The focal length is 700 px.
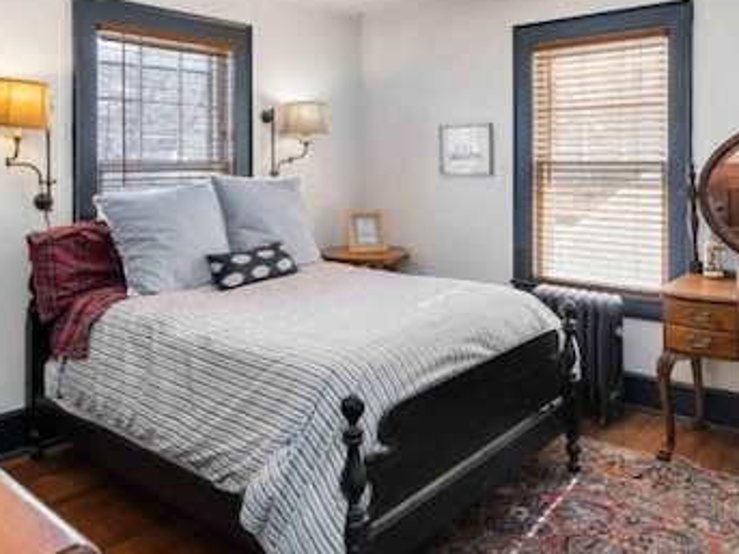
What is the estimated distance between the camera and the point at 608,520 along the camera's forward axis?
2.68m

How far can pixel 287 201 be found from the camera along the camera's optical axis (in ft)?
12.5

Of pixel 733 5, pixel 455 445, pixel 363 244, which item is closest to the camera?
pixel 455 445

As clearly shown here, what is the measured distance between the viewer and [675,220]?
3585 millimetres

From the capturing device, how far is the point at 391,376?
2.20 meters

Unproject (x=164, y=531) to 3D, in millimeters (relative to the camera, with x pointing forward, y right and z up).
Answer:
(2730, -751, -931)

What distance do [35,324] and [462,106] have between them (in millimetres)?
2682

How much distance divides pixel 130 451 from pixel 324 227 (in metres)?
2.34

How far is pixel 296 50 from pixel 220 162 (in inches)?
36.3

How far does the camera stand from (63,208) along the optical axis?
3.50 m

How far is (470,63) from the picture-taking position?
4.28 meters

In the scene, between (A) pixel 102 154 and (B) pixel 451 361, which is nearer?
(B) pixel 451 361

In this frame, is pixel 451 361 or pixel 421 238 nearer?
pixel 451 361

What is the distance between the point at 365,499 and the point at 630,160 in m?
2.55

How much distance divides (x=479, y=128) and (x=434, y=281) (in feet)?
4.68

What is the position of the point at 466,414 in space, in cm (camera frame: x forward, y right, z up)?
(246, 34, -47)

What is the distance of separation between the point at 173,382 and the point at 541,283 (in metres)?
2.37

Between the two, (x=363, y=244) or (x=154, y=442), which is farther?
(x=363, y=244)

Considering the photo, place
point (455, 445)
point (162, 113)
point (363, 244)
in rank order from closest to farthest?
1. point (455, 445)
2. point (162, 113)
3. point (363, 244)

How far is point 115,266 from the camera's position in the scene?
10.9ft

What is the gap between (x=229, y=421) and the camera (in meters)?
2.30

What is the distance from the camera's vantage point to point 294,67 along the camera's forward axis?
4.46 meters

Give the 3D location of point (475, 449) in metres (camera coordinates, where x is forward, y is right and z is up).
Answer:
(2.53, 0.38, -0.60)
